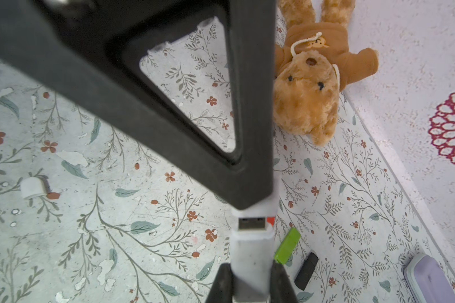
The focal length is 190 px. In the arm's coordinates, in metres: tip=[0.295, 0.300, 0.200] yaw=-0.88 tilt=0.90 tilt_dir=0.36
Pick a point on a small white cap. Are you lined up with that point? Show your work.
Small white cap: pixel (32, 186)
Going straight down, the gripper lands at: (252, 275)
Gap right in the picture ≈ -0.182 m
Gap up in the picture ≈ 0.065 m
Picture right, in the arm's axes = (cos(yaw), sin(yaw)) = (cos(-0.88), sin(-0.88)) = (0.637, -0.771)
Picture up, in the arm's axes = (-sin(yaw), cos(yaw)) = (0.771, 0.637)
Move = gap right × picture right + gap up × picture up = -0.182 × (0.637, -0.771) + 0.065 × (0.771, 0.637) = (-0.066, 0.182) m
Target = tip + move = (0.295, 0.300) + (-0.066, 0.182) = (0.229, 0.482) m
Distance to move = √((-0.066)² + 0.182²) = 0.194 m
Lined up (within 0.02 m)? 0.194 ≥ 0.02, so no
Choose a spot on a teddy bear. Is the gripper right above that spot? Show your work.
Teddy bear: pixel (317, 65)
Going straight down, the gripper lands at: (252, 275)
Gap right in the picture ≈ 0.130 m
Gap up in the picture ≈ 0.251 m
Picture right, in the arm's axes = (cos(yaw), sin(yaw)) = (cos(-0.88), sin(-0.88)) = (0.637, -0.771)
Picture up, in the arm's axes = (-sin(yaw), cos(yaw)) = (0.771, 0.637)
Move = gap right × picture right + gap up × picture up = 0.130 × (0.637, -0.771) + 0.251 × (0.771, 0.637) = (0.276, 0.060) m
Target = tip + move = (0.295, 0.300) + (0.276, 0.060) = (0.571, 0.360) m
Distance to move = √(0.276² + 0.060²) = 0.282 m
Lined up (within 0.02 m)? 0.282 ≥ 0.02, so no
